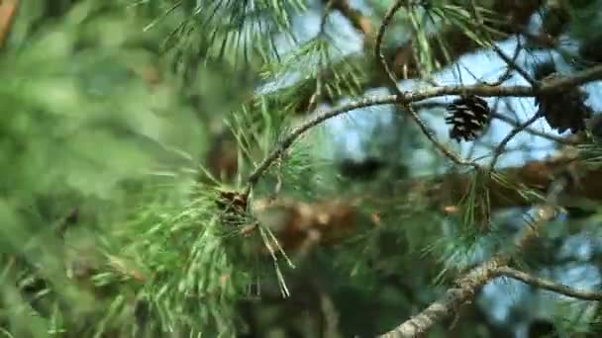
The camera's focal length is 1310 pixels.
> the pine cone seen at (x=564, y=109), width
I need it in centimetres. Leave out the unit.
4.8
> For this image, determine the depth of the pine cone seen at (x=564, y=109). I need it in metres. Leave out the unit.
1.172
